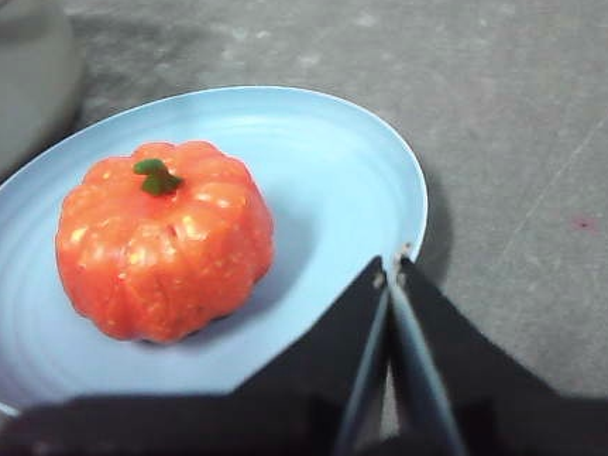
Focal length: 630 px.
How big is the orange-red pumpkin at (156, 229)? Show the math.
Real span ≈ 7.4 cm
Opposite edges: (120, 157), (204, 325)
Span in pixels = √((204 − 120)² + (325 − 157)²) = 188 px
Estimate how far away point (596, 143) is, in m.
0.328
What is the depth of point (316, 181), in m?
0.316
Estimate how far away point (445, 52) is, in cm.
41.3
